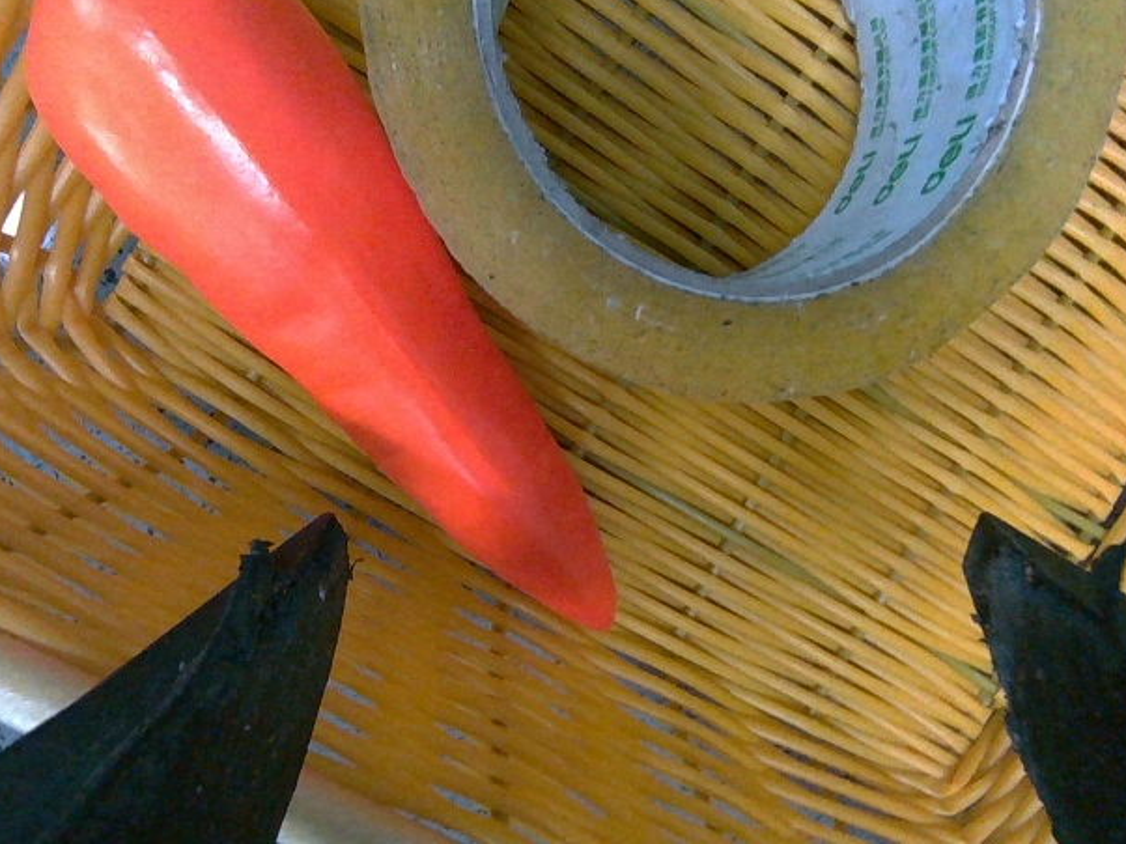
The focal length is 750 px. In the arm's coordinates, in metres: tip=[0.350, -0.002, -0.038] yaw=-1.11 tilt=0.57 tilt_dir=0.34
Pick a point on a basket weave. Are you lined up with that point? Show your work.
Basket weave: at (790, 686)
Going straight down, the gripper lands at: (602, 502)
Error right in the image ≈ 0.045 m
Error up in the image ≈ -0.042 m
Image right, in the arm's axes = (cos(yaw), sin(yaw)) = (cos(-1.11), sin(-1.11)) = (0.445, -0.896)
Image up, in the arm's axes = (-sin(yaw), cos(yaw)) = (0.896, 0.445)
Move = error right × image right + error up × image up = 0.045 × (0.445, -0.896) + (-0.042) × (0.896, 0.445) = (-0.018, -0.059) m
Goal = tip + move = (0.350, -0.002) + (-0.018, -0.059) = (0.332, -0.061) m
Length of the move = √((-0.018)² + (-0.059)²) = 0.062 m
Lined up (within 0.02 m)? 0.062 ≥ 0.02, so no
